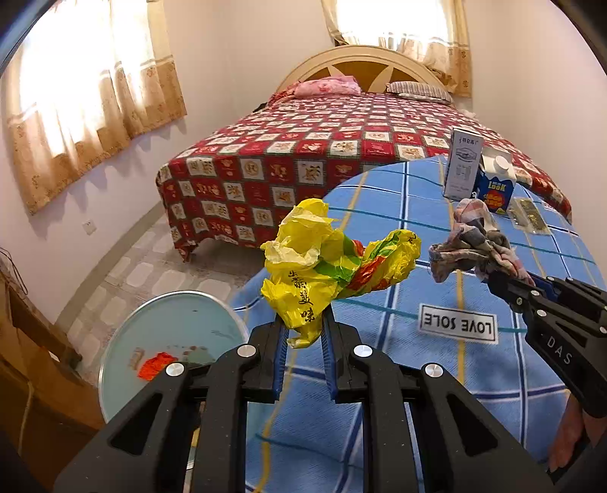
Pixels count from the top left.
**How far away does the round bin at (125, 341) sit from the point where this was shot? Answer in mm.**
The round bin at (125, 341) lies at roughly 236 mm from the camera.

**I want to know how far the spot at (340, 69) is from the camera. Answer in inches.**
The distance between the lens and the spot at (340, 69) is 73.9 in.

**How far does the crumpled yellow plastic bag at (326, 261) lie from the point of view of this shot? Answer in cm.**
The range from the camera to the crumpled yellow plastic bag at (326, 261) is 11.4 cm.

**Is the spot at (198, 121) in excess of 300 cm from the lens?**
No.

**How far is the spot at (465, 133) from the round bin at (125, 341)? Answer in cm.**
The round bin at (125, 341) lies at a distance from the spot at (465, 133) of about 60.0 cm.

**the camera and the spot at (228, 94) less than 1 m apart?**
No.

